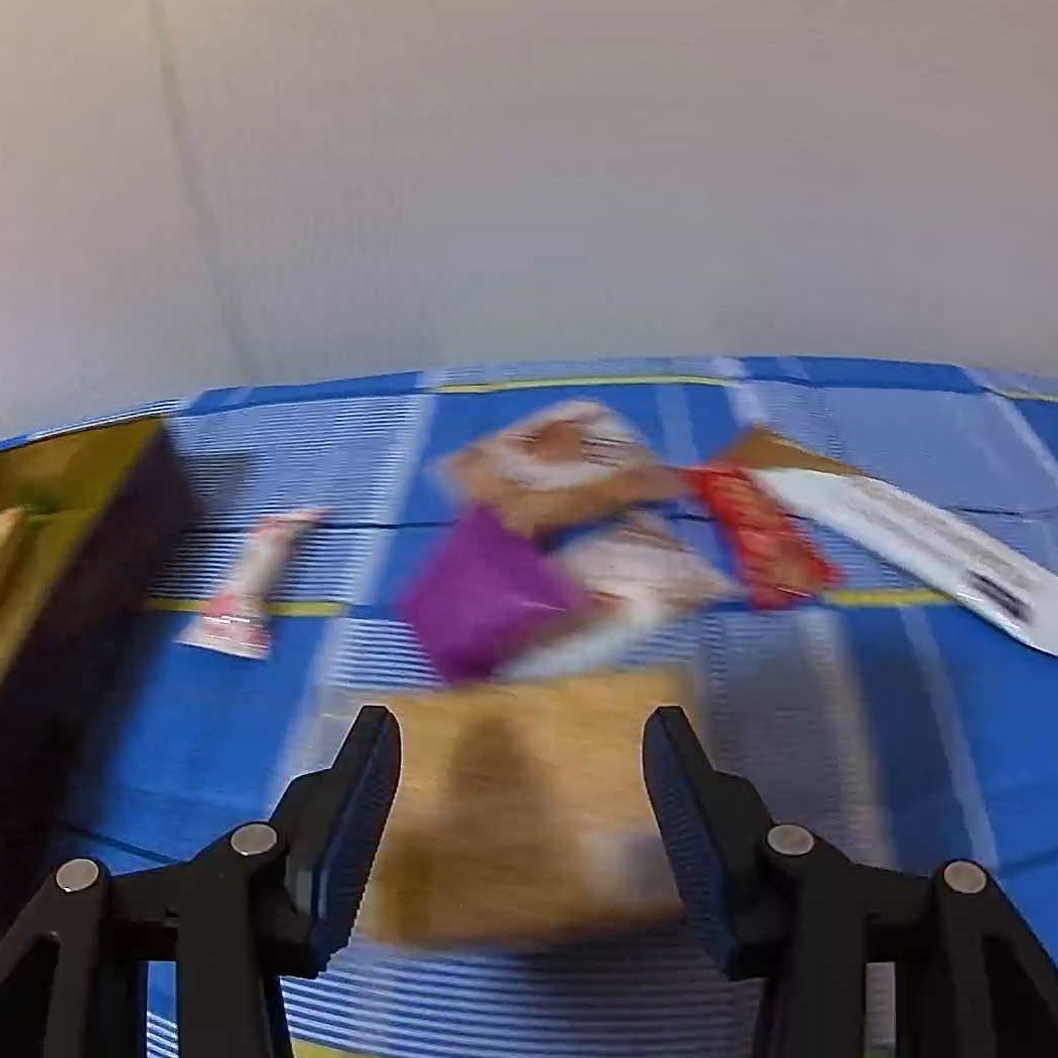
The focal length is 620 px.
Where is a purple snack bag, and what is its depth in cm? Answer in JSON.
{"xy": [485, 595], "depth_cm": 16.9}
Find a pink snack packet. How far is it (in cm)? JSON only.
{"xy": [229, 622], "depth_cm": 21.1}
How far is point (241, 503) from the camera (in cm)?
27.5
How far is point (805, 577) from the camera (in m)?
0.20
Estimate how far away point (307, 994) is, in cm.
12.3
